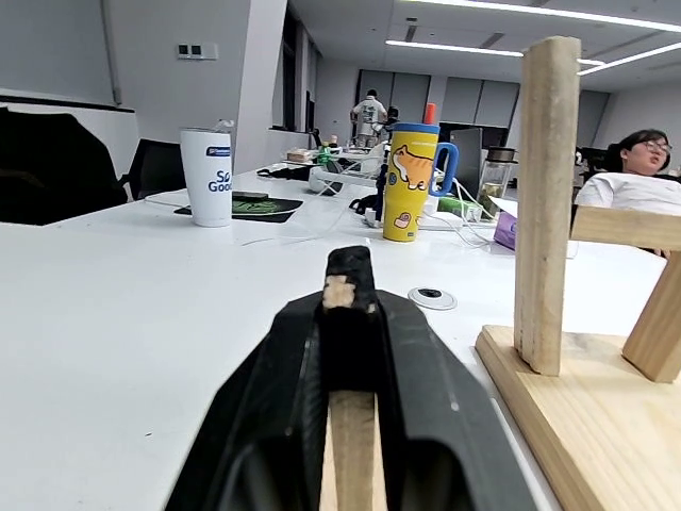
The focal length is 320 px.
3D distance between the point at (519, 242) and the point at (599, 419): 12 centimetres
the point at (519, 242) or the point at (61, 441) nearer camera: the point at (61, 441)
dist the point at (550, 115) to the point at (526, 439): 19 centimetres
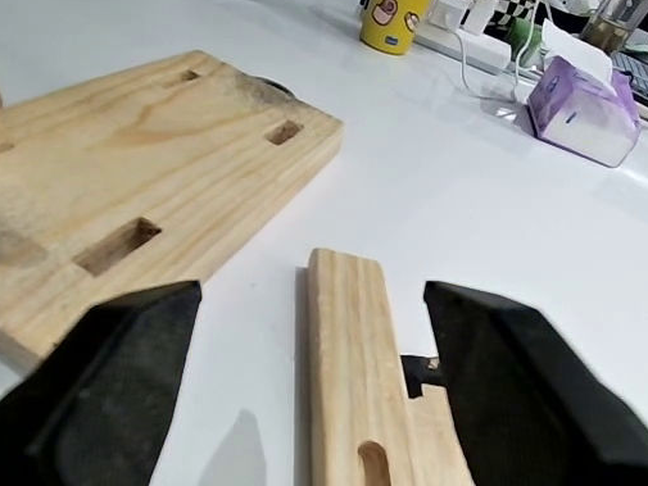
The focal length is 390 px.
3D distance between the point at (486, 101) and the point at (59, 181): 48 centimetres
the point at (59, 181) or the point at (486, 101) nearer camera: the point at (59, 181)
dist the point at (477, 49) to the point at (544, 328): 62 centimetres
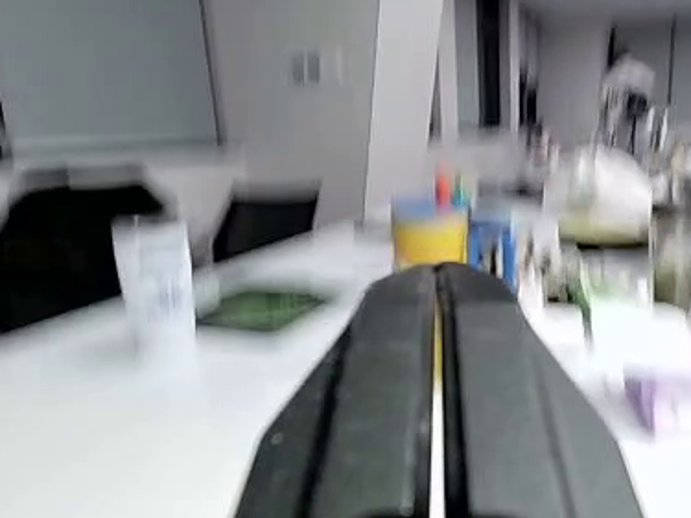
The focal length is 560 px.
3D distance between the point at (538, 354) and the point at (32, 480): 55 centimetres
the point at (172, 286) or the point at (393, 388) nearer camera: the point at (393, 388)
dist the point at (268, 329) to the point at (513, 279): 39 centimetres
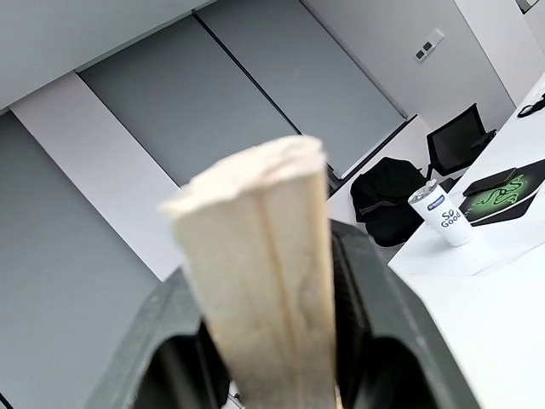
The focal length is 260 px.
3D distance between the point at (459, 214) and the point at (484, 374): 41 centimetres
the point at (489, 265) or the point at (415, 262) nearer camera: the point at (489, 265)
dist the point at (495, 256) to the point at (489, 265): 3 centimetres
